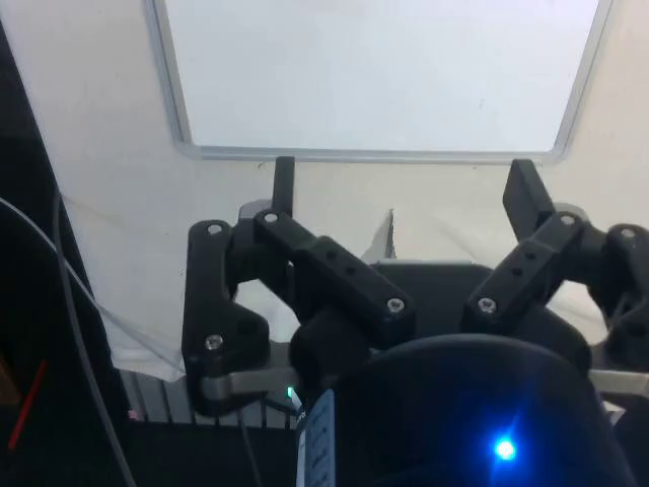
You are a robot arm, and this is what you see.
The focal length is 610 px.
Prompt: Which would the camera see as farther away: the board near <385, 72> or point <173, 330>?
Response: point <173, 330>

